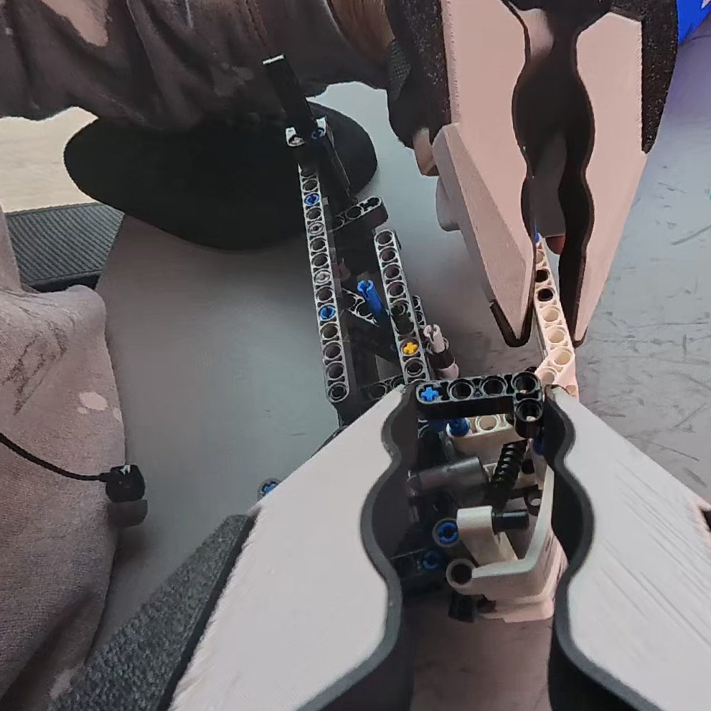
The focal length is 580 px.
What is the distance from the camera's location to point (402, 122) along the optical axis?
214 millimetres

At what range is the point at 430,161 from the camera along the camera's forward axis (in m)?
0.209

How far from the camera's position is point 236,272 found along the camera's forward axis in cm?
32.9

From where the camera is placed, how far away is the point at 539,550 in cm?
12.9

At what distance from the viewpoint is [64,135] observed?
623 millimetres

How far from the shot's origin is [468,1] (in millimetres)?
180

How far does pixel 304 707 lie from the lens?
0.062 metres

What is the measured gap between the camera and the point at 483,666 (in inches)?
6.37

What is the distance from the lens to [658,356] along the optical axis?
0.231 m

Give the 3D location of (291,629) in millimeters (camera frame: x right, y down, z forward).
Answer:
(-8, 36, 73)

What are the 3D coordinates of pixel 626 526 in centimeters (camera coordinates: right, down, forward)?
(4.3, 2.7, 8.1)
